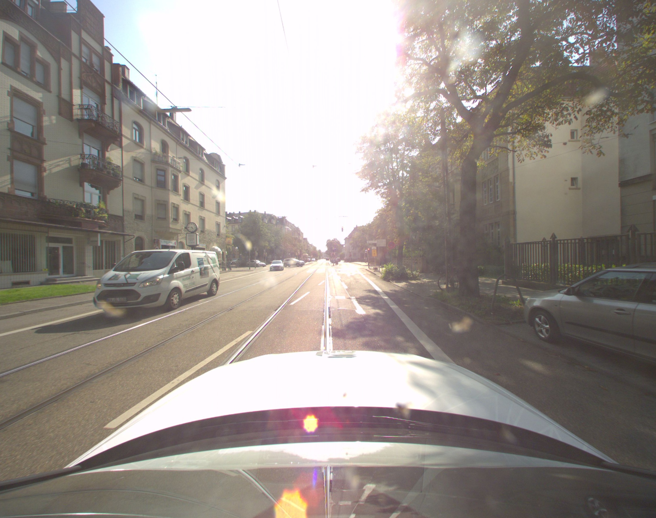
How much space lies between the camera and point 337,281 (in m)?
16.8

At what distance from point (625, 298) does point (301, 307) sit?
6.73 metres

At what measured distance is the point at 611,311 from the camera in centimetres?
349

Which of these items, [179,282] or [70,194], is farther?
[70,194]

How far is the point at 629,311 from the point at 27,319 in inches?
538

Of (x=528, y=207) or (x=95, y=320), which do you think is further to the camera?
(x=528, y=207)

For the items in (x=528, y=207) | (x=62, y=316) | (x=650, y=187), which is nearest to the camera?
(x=62, y=316)

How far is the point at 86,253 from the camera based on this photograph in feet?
57.4

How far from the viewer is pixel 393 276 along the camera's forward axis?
57.2 ft

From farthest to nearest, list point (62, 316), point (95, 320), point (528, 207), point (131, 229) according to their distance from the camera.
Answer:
point (131, 229)
point (528, 207)
point (62, 316)
point (95, 320)

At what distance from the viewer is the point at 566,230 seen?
19835 mm

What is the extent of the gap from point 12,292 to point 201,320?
38.7ft

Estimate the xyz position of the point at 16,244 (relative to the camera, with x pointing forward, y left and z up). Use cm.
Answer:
(1740, 2244, 88)

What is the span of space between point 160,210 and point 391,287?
24.2 m

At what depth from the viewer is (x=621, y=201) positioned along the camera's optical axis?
12297mm

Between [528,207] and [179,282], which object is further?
[528,207]

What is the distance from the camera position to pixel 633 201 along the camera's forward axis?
38.8 feet

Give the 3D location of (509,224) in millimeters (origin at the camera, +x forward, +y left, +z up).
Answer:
(19849, -14343, 2593)

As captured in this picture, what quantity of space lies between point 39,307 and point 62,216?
35.6 feet

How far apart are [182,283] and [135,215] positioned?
19783mm

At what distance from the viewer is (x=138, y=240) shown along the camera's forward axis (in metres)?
22.9

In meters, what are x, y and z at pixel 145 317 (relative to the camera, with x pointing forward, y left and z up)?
(6.76, 5.16, -1.64)

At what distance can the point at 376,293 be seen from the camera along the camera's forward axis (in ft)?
35.7
